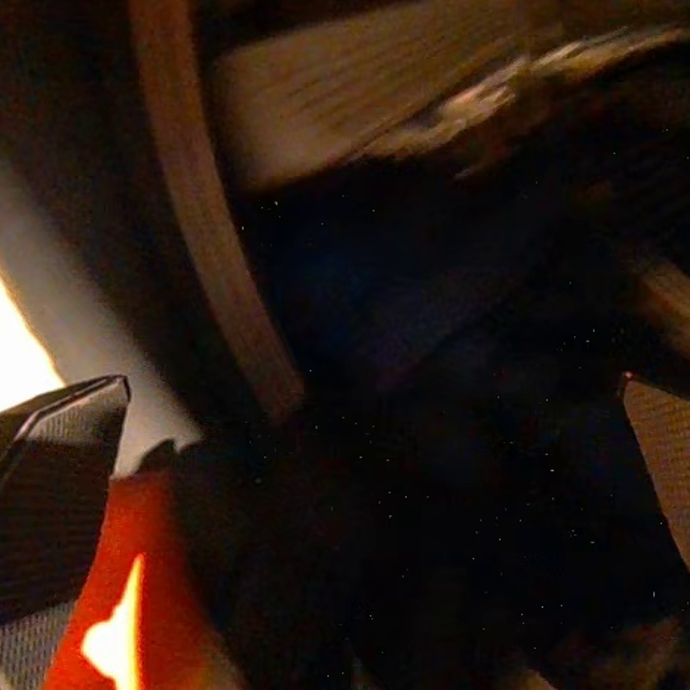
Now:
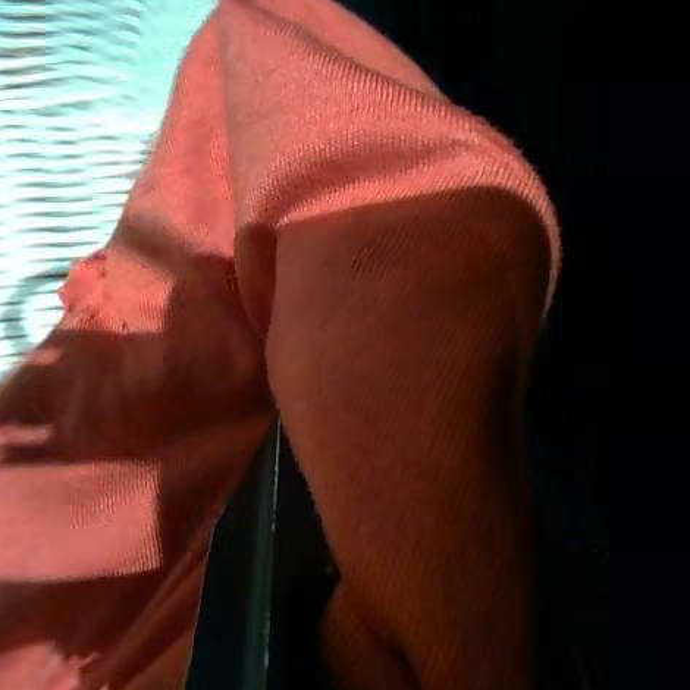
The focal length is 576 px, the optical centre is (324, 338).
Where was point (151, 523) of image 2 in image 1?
out of view
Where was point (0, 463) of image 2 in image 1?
out of view
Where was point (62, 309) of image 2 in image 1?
out of view
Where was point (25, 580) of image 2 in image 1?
out of view
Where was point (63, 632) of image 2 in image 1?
out of view
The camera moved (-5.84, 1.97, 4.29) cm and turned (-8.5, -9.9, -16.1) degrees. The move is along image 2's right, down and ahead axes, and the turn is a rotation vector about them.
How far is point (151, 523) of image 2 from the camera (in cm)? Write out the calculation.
Same point in image 1: out of view, so can't triangulate
Estimated depth ≈ 12.6 cm
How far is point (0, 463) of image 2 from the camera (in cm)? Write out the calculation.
Same point in image 1: out of view, so can't triangulate
Estimated depth ≈ 13.1 cm
